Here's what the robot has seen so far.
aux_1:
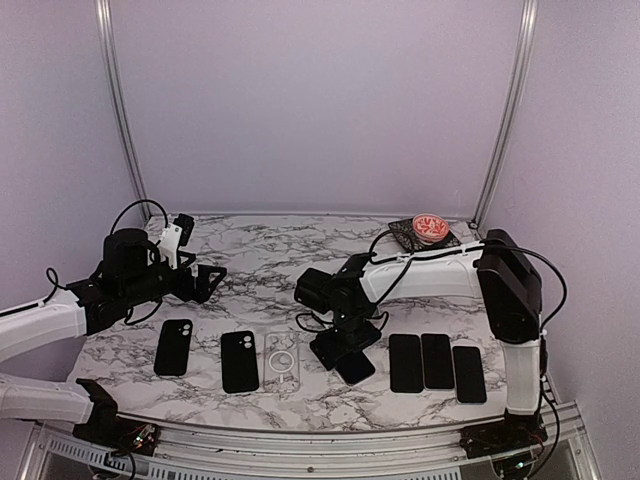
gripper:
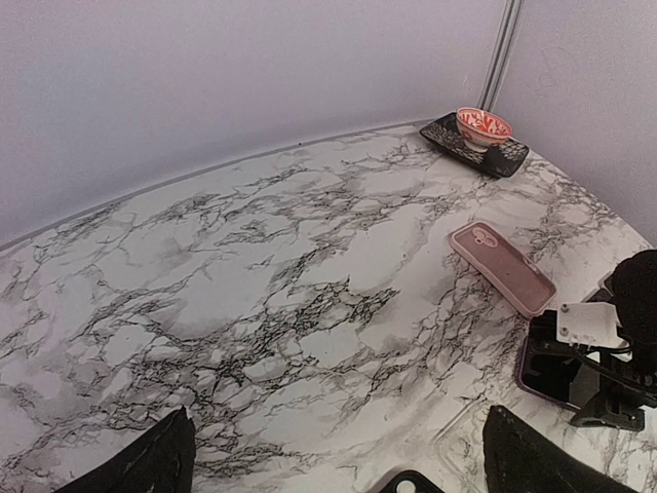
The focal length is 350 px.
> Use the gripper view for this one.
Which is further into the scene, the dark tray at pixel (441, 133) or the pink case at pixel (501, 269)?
the dark tray
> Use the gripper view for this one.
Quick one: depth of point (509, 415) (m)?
0.08 m
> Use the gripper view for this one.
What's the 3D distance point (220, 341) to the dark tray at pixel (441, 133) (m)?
0.57 m
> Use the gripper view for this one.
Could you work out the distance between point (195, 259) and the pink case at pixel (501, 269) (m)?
0.38 m
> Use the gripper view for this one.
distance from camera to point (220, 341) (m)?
0.31 m
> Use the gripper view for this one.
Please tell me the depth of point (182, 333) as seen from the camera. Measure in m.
0.31 m
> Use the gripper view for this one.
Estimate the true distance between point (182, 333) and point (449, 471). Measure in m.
0.28 m
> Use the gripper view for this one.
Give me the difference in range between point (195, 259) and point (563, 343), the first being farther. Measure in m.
0.14 m
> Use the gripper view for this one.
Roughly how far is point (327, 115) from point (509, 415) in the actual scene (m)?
0.60 m
